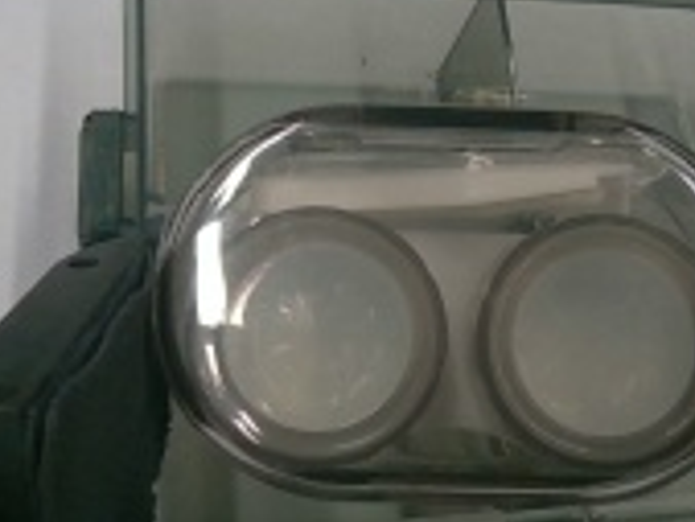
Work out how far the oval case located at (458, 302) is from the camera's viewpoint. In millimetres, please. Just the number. 79
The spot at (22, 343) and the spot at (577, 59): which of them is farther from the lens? spot at (577, 59)
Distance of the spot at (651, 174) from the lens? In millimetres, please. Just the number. 84
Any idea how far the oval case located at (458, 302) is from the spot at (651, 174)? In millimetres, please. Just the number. 23
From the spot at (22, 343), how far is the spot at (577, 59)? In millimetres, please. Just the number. 146
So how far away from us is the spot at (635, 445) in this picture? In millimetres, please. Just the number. 83
